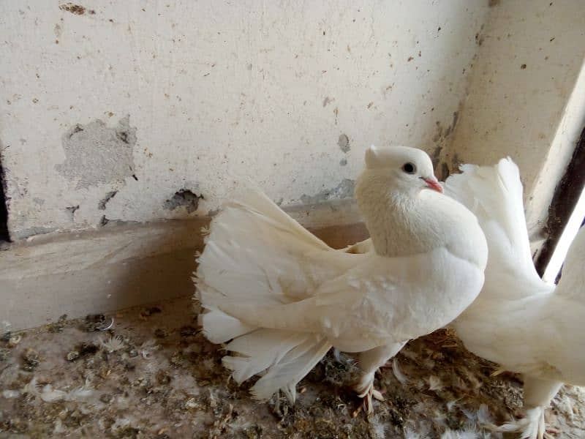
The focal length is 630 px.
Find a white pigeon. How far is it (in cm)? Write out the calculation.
Pixel: (333, 284)
Edge pixels: (204, 326), (478, 225)
Apparent size = sqrt((478 - 204)**2 + (326 - 225)**2) = 292 px
Actual size ~ 26.0 cm
Distance = focal length * actual size / apparent size = 630 * 26.0 / 292 = 56.1 cm
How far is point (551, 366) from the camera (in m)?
0.564
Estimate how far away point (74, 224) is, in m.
0.619
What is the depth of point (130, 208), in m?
0.634
